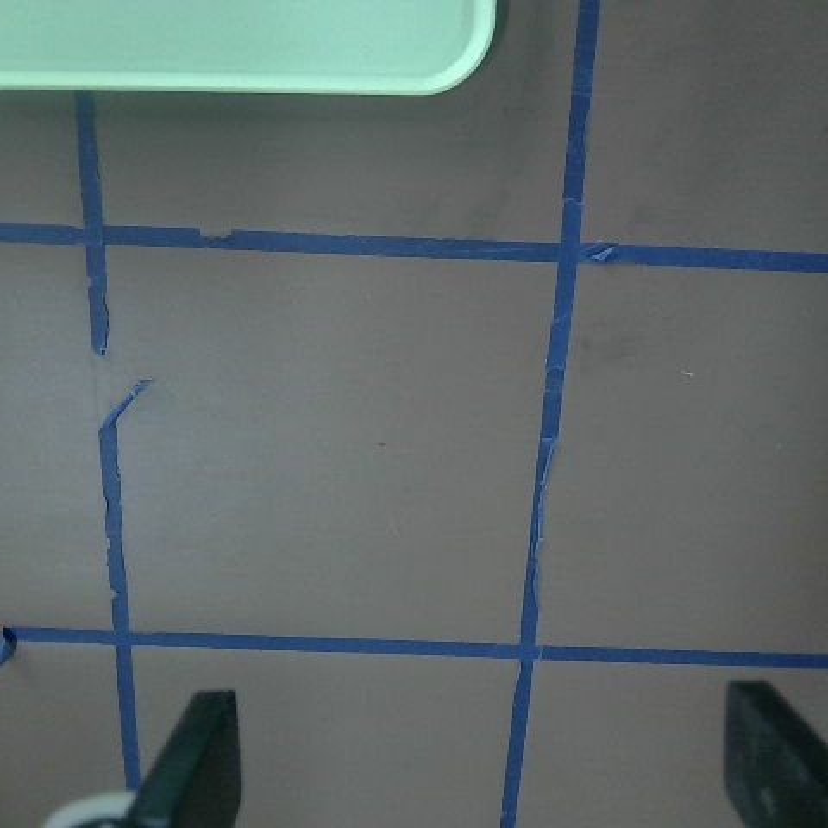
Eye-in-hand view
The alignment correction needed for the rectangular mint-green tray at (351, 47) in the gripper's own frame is 1.8 in left and 8.2 in up.
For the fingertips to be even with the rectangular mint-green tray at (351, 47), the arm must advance 9.4 in.
